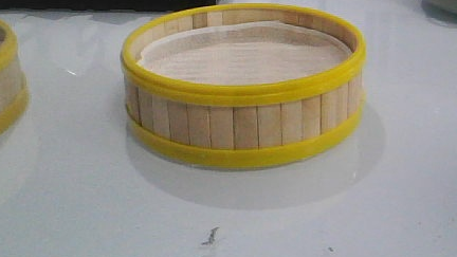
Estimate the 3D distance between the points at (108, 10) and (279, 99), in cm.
46.7
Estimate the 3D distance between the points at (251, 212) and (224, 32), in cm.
25.9
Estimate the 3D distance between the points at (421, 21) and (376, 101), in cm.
26.4
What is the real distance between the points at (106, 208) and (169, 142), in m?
0.069
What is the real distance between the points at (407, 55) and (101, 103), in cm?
34.7
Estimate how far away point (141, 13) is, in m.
0.758
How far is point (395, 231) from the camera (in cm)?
34.3
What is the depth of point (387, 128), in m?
0.465
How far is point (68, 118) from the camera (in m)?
0.483
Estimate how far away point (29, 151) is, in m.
0.432
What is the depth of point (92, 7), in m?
0.760
